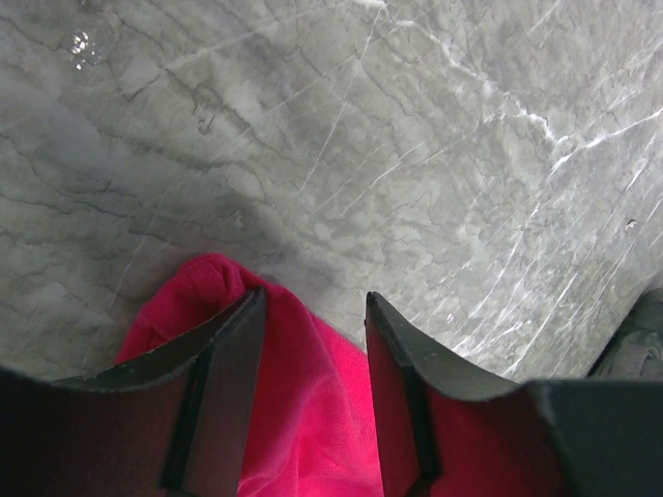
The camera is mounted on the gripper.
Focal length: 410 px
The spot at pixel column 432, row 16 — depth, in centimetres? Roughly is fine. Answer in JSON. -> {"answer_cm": 15}
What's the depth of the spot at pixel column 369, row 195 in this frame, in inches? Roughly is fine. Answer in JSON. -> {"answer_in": 7}
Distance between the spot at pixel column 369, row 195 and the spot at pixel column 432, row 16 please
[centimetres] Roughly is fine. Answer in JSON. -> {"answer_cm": 7}
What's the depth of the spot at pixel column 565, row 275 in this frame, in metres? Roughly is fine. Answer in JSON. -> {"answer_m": 0.33}
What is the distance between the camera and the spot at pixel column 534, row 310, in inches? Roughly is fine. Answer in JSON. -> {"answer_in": 13}
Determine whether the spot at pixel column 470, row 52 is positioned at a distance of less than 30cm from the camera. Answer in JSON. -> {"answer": true}
